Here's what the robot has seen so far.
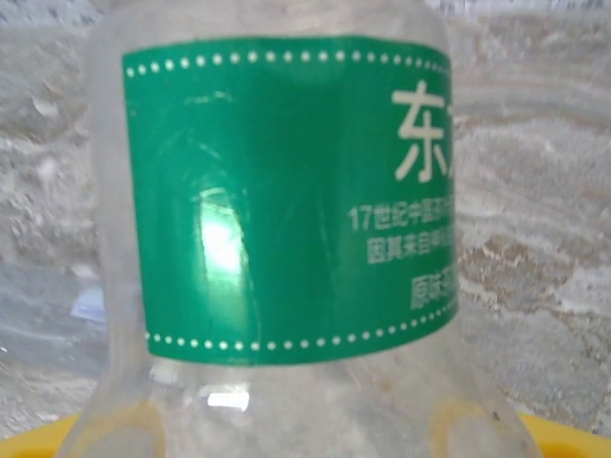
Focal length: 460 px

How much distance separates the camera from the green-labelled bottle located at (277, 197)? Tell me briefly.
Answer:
The estimated depth of the green-labelled bottle located at (277, 197) from the camera is 8.9 centimetres.
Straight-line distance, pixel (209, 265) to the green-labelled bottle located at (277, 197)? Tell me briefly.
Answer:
Straight-line distance, pixel (209, 265) to the green-labelled bottle located at (277, 197): 1.9 centimetres.
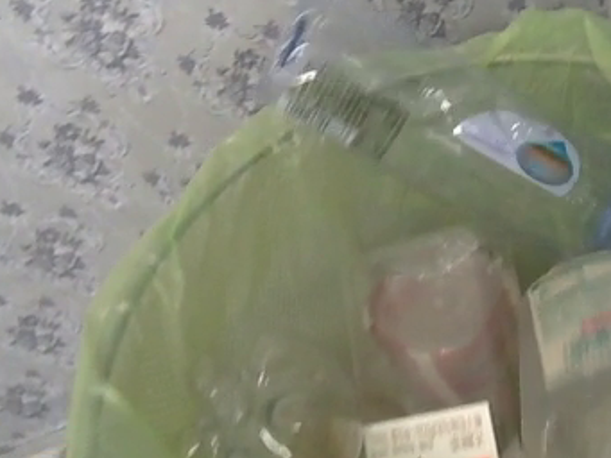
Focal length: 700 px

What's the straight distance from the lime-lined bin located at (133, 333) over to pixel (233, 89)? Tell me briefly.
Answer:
Straight-line distance, the lime-lined bin located at (133, 333) to pixel (233, 89): 22.0 centimetres.
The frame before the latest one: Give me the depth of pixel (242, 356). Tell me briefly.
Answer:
In camera coordinates, pixel (242, 356) has a depth of 9.1 centimetres.
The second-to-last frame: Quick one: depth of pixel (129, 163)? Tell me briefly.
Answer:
Relative to the camera, pixel (129, 163) sits at a depth of 9.2 centimetres.
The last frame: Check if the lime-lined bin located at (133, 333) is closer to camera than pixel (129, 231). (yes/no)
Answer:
yes
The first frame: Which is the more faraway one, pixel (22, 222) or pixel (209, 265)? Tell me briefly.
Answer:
Checking pixel (22, 222) against pixel (209, 265), the farther from the camera turns out to be pixel (22, 222).
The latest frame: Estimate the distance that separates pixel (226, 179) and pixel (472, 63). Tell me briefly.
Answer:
Going straight from pixel (226, 179) to pixel (472, 63) covers 11.4 centimetres.
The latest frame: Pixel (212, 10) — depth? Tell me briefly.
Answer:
Relative to the camera, pixel (212, 10) sits at a depth of 40.4 centimetres.
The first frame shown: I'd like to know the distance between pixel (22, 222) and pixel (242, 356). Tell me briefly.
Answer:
The distance of pixel (22, 222) from pixel (242, 356) is about 32.0 centimetres.
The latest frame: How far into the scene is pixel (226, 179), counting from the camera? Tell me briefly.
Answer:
The range from the camera to pixel (226, 179) is 30.4 centimetres.
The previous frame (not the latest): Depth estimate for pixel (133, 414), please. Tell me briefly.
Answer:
The depth of pixel (133, 414) is 8.0 centimetres.
